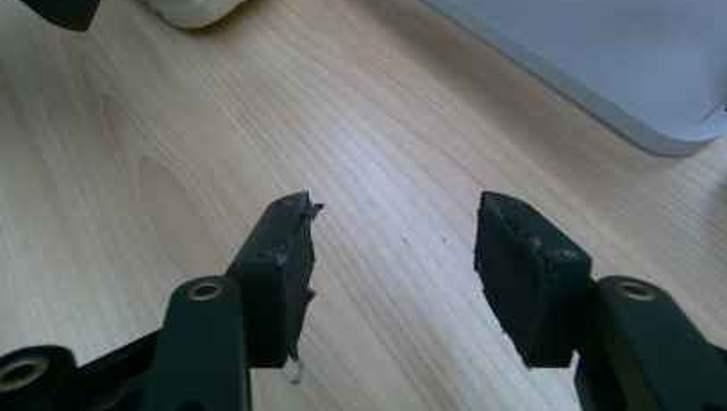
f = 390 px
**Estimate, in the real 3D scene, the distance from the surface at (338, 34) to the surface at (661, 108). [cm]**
17.6 centimetres

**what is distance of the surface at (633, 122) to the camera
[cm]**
18.1 centimetres

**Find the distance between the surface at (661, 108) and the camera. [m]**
0.181 metres

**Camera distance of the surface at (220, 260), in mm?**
184 millimetres

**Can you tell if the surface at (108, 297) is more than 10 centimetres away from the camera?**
Yes

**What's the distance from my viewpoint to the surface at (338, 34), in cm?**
23.8 centimetres

